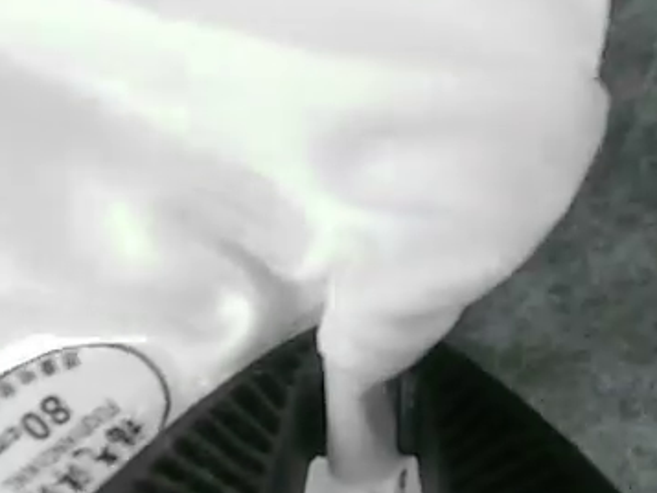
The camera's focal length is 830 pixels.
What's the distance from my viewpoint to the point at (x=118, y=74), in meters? 0.106 m
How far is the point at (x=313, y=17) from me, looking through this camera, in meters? 0.098 m
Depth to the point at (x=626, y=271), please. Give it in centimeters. 10.6 cm
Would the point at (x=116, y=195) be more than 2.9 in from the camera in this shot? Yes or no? Yes
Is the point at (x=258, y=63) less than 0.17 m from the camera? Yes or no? Yes
